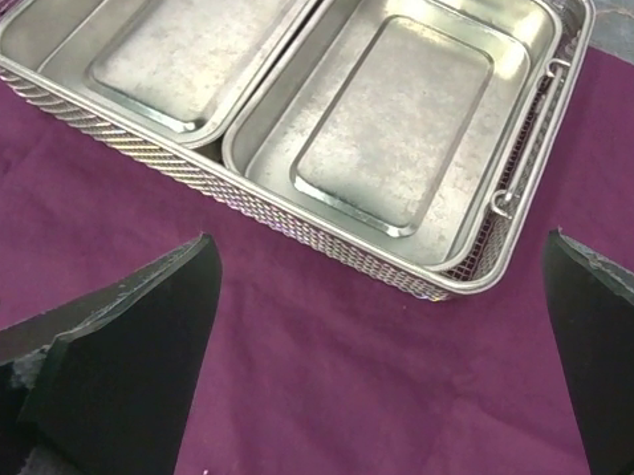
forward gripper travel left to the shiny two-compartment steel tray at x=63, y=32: 24.2 centimetres
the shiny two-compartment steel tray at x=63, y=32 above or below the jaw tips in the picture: above
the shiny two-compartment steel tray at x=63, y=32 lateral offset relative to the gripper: left by 21.8 centimetres
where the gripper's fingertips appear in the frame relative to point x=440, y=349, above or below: above
